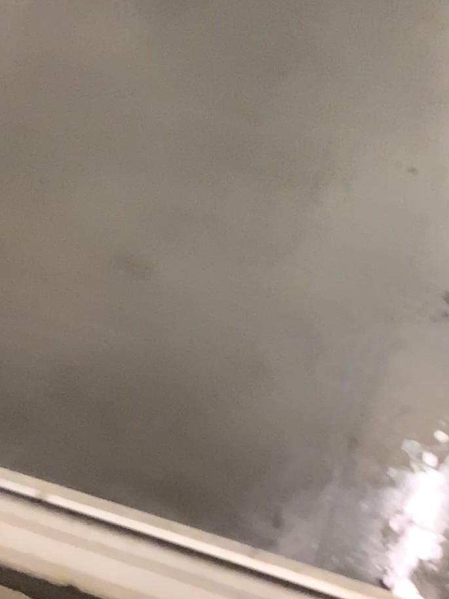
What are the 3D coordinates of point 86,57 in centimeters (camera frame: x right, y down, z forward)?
(-24, -42, 181)

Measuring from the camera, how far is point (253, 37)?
1796mm

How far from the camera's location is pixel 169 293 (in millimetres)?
1499

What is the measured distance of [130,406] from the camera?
4.61 feet

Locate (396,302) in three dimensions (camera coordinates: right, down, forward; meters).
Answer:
(0.24, 0.01, 1.45)

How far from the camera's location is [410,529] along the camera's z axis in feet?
4.16

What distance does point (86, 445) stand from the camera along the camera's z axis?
1.38 metres

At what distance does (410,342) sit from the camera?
1410mm

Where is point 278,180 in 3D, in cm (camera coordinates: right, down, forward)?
(8, -18, 160)

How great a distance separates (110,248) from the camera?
5.11ft

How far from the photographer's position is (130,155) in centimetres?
167

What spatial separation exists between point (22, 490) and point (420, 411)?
505 mm

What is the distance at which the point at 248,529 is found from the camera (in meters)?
1.28
